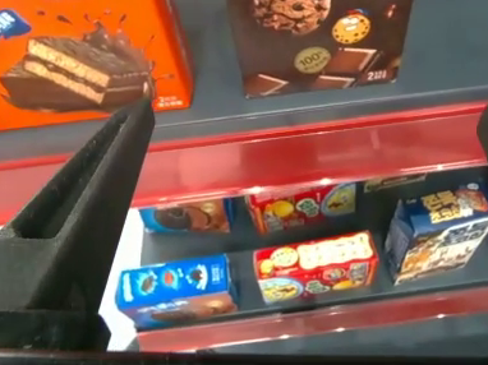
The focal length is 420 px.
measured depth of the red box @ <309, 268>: 486 mm.
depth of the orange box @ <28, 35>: 183 mm.
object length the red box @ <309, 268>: 140 mm.
